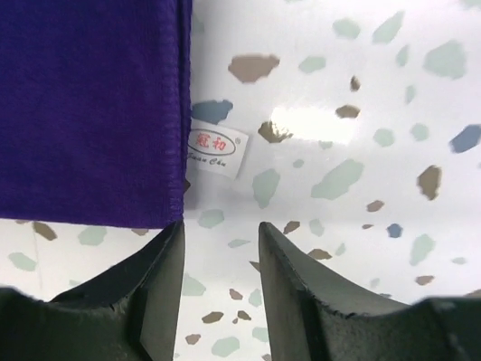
For the fingertips to be even with the small white tag at 215,146, the arm must advance 4.0 cm.
The sideways correction needed to align the end effector with the small white tag at 215,146 is 0.3 cm to the left.
In the pointing direction, the distance still to close between the jaws and the purple towel at 59,101 is 4.4 cm.
The sideways correction needed to align the end effector with the purple towel at 59,101 is 7.0 cm to the left.
